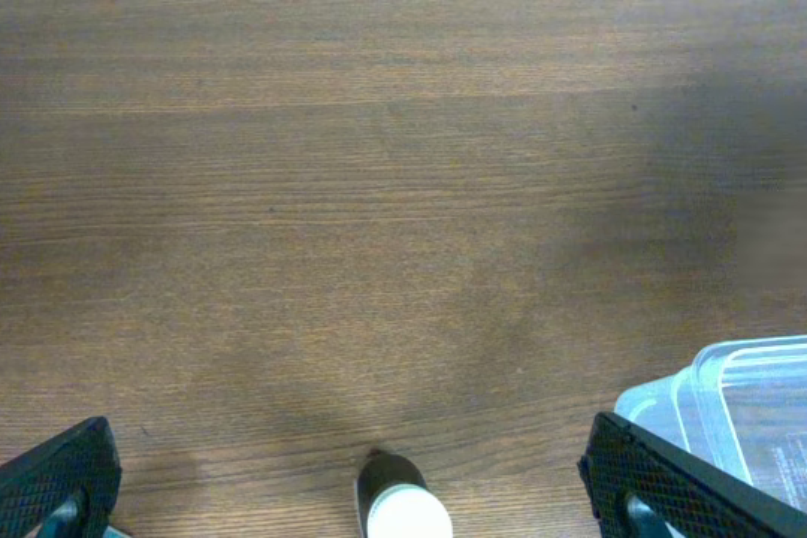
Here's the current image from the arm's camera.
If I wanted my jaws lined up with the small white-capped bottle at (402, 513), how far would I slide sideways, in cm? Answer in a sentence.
Measured sideways from the fingers, the position of the small white-capped bottle at (402, 513) is 1.8 cm to the right.
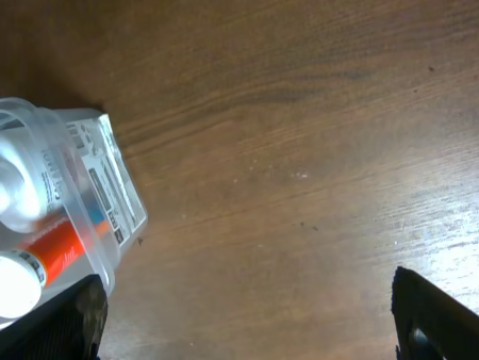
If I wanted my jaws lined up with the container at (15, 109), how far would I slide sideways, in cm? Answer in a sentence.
Measured sideways from the fingers, the position of the container at (15, 109) is 11.9 cm to the left.
